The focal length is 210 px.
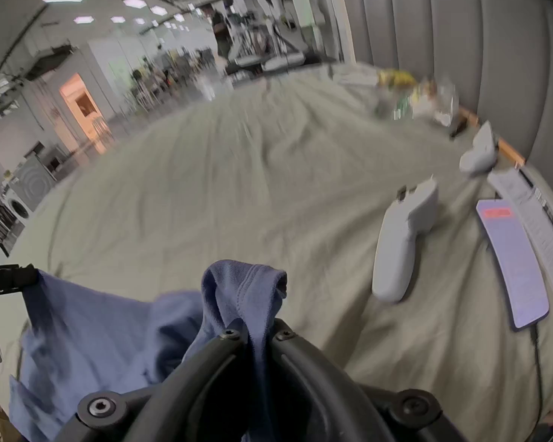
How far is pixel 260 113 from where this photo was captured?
0.49 meters

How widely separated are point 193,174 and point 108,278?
23.4 centimetres

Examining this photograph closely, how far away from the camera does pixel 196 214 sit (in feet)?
0.96

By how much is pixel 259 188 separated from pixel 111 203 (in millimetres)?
369

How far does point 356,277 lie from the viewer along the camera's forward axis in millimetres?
188

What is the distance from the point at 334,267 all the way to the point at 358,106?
1.220 feet

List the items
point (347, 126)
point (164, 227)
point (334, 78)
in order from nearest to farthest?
point (164, 227)
point (347, 126)
point (334, 78)

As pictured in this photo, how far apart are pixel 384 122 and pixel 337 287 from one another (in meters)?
0.33

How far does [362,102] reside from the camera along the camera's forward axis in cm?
41.0

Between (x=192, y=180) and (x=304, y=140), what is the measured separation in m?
0.21

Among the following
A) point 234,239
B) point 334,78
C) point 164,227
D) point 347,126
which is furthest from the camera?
point 334,78

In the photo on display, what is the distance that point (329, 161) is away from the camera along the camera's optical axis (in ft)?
1.00

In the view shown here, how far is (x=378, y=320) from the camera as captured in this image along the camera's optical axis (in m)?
0.16

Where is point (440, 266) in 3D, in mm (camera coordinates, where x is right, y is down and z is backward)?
(164, 43, -171)

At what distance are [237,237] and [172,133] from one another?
0.52m

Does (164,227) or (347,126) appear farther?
(347,126)

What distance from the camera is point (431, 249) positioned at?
0.607 feet

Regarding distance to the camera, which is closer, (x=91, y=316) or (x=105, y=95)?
(x=91, y=316)

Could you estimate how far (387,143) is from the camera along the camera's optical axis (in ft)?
1.00

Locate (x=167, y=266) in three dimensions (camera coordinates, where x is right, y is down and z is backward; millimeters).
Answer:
(-137, 57, -243)

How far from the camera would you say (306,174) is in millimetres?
295

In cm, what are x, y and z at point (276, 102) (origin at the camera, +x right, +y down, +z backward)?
(0.6, -32.0, -52.2)

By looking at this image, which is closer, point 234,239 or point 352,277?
point 352,277
